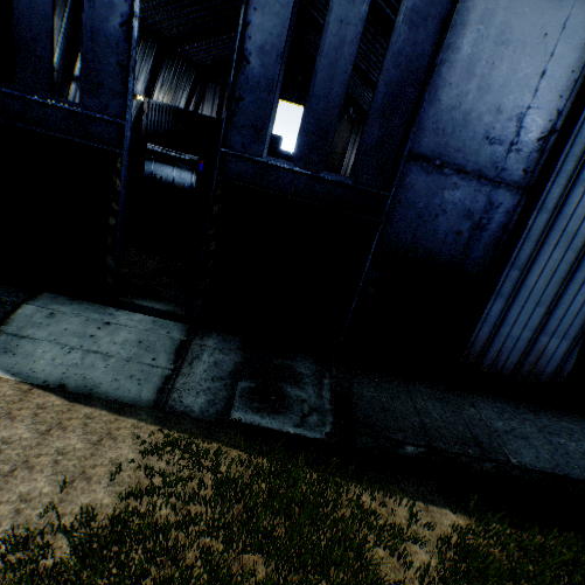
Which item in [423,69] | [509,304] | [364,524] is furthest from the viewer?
[509,304]

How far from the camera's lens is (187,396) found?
9.12 m

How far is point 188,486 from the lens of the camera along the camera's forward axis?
707 cm

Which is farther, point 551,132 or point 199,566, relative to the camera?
point 551,132

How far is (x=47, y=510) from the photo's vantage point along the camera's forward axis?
238 inches

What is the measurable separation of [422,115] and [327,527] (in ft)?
31.2

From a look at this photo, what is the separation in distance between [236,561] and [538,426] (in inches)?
372

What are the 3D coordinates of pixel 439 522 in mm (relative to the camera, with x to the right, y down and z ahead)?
(3083, 4809, 7698)

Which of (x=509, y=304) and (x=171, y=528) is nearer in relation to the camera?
(x=171, y=528)

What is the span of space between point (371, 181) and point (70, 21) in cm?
2375

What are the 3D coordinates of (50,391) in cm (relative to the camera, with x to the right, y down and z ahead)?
(-540, 223, 840)

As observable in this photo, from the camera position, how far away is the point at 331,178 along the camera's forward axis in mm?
9744

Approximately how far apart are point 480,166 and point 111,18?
9.57 meters

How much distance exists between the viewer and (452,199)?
1006cm

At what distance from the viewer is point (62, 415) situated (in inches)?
311

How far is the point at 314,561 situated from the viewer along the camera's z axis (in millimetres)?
6022

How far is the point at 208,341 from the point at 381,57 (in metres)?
27.6

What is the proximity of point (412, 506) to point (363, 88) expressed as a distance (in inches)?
1624

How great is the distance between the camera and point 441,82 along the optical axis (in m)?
9.08

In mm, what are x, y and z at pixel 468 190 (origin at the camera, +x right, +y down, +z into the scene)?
(4724, -2709, 9968)

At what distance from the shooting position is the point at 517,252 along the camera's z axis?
1055 cm

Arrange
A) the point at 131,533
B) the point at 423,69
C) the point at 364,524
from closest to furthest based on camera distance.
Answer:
the point at 131,533 < the point at 364,524 < the point at 423,69

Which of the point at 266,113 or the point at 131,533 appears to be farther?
the point at 266,113
